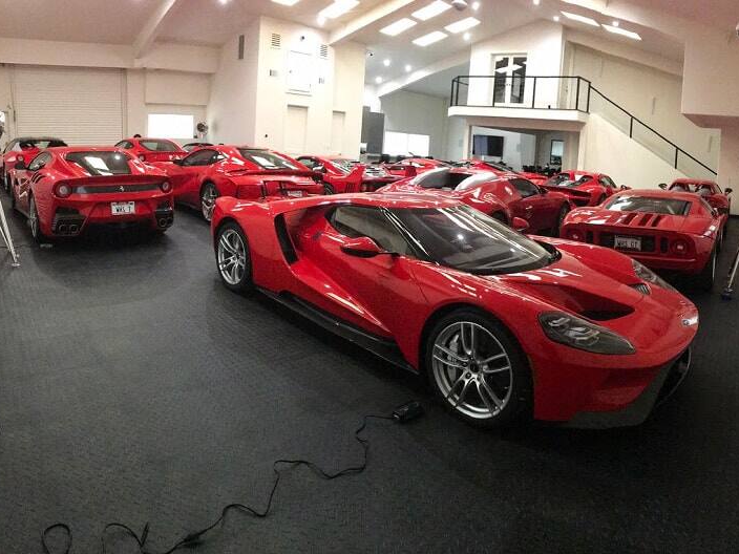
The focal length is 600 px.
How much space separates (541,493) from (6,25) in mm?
19529

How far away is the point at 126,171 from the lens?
7.21m

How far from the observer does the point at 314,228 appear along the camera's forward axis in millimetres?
4473

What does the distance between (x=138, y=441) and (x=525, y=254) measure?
2.53m

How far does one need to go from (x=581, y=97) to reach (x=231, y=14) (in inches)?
465

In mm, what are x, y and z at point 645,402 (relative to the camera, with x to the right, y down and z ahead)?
(1327, 604, 2893)

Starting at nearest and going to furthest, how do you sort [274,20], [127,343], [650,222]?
[127,343], [650,222], [274,20]

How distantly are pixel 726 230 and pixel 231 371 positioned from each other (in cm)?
1346

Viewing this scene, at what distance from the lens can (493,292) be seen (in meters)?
3.08

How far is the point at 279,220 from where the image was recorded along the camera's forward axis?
4.70 m

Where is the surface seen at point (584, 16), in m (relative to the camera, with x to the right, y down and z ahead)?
(6.47, -7.86, 18.13)

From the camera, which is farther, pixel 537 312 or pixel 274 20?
pixel 274 20

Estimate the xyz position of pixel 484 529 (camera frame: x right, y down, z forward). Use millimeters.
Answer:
(459, 1008, 2404)

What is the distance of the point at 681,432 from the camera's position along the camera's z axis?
3.27m

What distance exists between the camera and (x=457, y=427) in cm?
322

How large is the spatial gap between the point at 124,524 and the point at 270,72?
17841 millimetres

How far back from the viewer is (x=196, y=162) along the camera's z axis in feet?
31.2

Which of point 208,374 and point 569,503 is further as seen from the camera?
point 208,374

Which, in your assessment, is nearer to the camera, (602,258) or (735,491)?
(735,491)

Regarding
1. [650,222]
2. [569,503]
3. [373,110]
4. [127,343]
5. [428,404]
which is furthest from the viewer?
[373,110]

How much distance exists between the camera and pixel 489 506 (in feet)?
8.38

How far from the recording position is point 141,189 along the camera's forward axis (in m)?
7.13

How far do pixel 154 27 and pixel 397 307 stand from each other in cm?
1668
